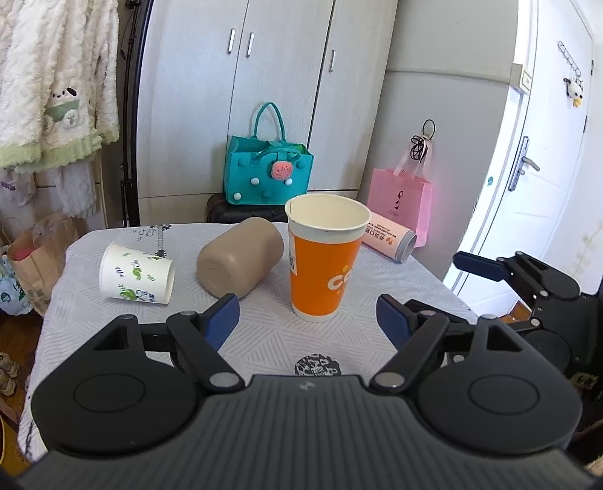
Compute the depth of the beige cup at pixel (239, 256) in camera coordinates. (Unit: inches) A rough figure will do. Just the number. 12
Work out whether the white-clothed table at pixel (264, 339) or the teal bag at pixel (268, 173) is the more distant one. teal bag
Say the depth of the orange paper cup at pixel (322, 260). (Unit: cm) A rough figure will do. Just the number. 27
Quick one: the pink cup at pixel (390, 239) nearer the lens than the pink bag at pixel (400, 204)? yes
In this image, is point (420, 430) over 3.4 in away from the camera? no
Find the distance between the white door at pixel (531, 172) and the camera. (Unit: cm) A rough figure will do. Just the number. 84
